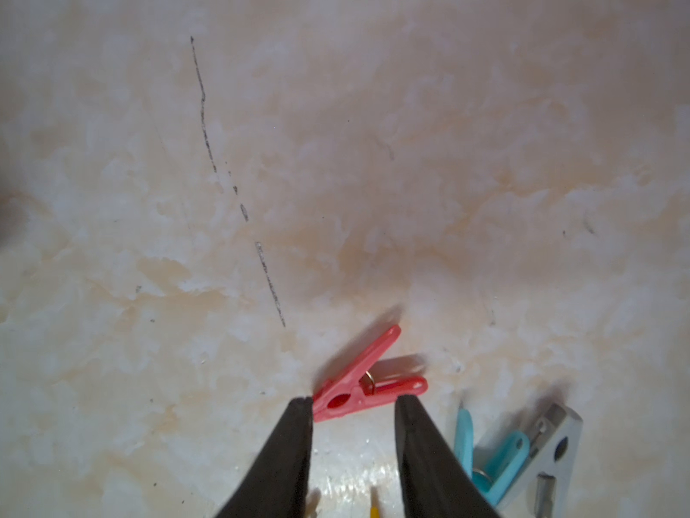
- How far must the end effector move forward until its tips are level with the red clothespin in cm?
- 3.6 cm
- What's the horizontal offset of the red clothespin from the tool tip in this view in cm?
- 0.7 cm to the left
